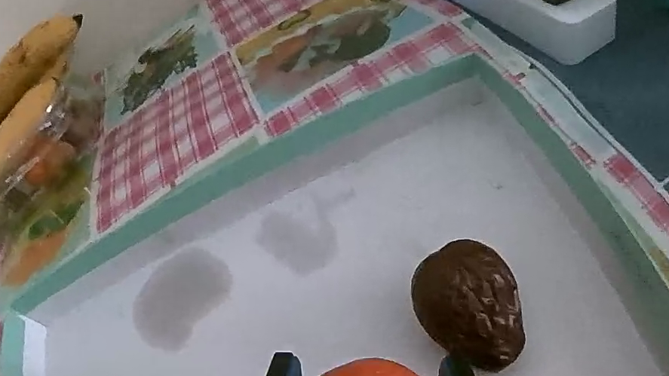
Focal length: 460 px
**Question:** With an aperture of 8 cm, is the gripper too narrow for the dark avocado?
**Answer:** no

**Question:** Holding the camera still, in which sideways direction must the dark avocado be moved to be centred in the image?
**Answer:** left

